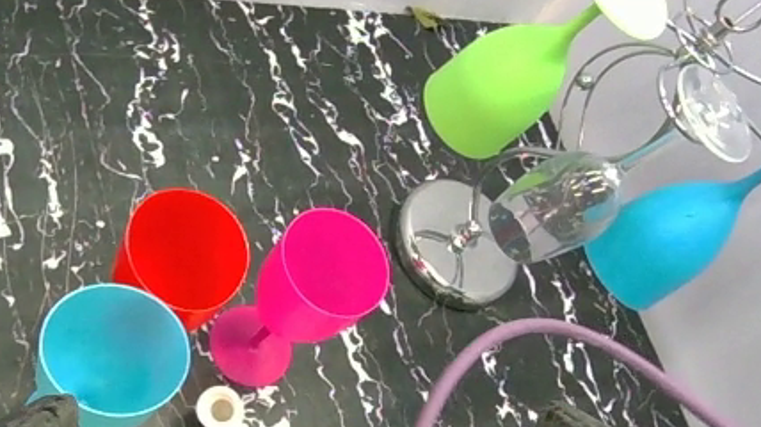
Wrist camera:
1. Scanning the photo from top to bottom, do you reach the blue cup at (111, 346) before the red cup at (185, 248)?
no
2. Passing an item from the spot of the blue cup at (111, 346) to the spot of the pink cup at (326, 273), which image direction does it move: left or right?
right
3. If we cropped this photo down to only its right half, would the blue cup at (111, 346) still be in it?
no
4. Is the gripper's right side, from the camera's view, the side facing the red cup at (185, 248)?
no
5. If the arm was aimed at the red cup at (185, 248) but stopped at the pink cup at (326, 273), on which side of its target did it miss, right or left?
right
